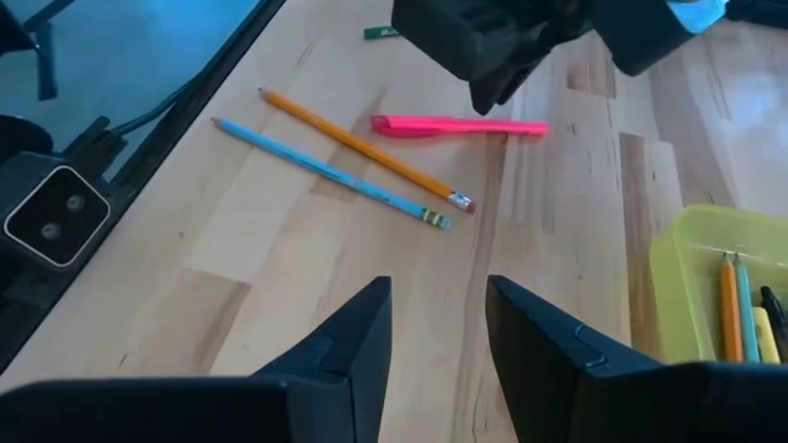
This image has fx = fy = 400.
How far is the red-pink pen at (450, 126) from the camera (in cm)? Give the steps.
Real size: about 13.6 cm
Opposite edges: (372, 126), (548, 126)
Apparent size = 548 - 372 = 176 px
Depth = focal length * real size / apparent size = 400 * 13.6 / 176 = 30.9 cm
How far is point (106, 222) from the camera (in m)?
0.23
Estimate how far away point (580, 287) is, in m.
0.25
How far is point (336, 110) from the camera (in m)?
0.31
